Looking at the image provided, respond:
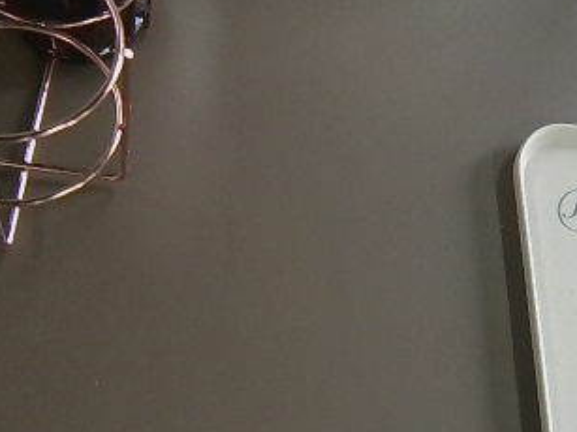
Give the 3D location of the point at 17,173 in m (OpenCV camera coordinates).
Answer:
(-0.126, -0.020, 0.433)

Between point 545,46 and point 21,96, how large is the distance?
0.299 meters

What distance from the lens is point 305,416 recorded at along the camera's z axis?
16.36 inches

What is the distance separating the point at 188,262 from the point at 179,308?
0.024 meters

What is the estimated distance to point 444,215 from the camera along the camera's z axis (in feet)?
1.537

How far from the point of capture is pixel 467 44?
0.513m

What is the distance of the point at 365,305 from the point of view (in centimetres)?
44.1

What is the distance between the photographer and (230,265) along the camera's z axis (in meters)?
0.436

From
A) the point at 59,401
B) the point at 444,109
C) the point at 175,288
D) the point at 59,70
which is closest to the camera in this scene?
the point at 59,401

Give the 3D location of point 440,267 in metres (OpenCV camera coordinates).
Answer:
(0.080, 0.027, 0.457)

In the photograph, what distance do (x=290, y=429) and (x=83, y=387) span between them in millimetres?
94

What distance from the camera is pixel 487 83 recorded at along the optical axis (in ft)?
1.658

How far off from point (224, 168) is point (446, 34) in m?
0.161

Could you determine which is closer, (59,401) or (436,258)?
(59,401)

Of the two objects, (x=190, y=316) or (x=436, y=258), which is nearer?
(x=190, y=316)

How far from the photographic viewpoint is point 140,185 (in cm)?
44.3

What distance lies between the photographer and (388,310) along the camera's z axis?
442 mm

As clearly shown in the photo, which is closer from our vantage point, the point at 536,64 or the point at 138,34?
the point at 138,34

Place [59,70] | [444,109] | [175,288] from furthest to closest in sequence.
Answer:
[444,109] > [59,70] > [175,288]

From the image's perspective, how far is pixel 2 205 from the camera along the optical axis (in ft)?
1.401

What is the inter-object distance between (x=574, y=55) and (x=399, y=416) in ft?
0.834

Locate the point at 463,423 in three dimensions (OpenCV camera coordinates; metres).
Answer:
(0.087, 0.104, 0.428)

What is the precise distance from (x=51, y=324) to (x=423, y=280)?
7.12 inches
